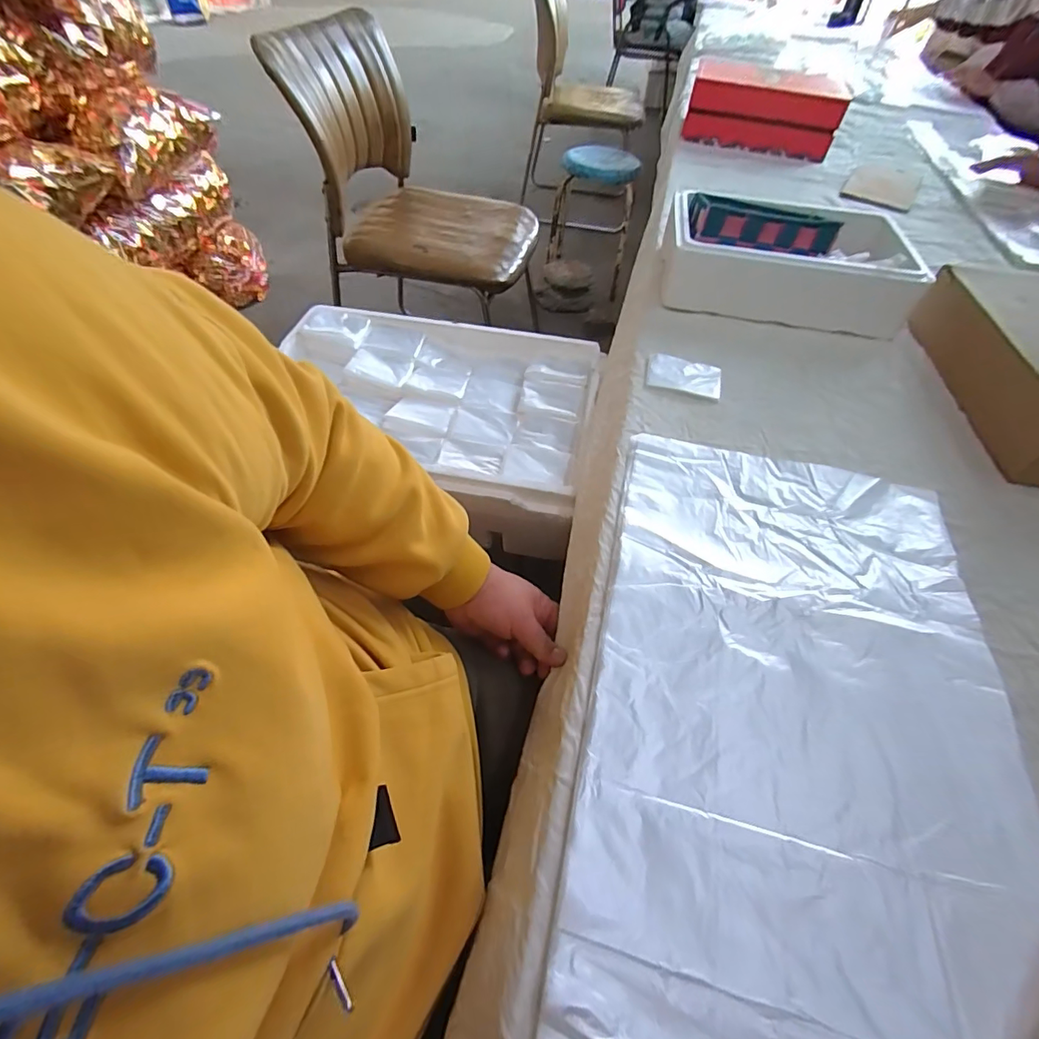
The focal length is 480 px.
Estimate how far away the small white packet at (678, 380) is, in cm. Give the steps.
Opposite edges: (646, 368), (721, 384)
True size ≈ 9.4 cm
Size in the image = √((721 − 646)² + (384 − 368)²) = 77 px
Distance from the camera = focal length × true size ÷ size in the image = 480 × 9.4 ÷ 77 = 58.6 cm
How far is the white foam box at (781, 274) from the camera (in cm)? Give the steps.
Opposite edges: (662, 248), (932, 282)
True size ≈ 38.6 cm
Size in the image = √((932 − 662)² + (282 − 248)²) = 272 px
Distance from the camera = focal length × true size ÷ size in the image = 480 × 38.6 ÷ 272 = 68.1 cm
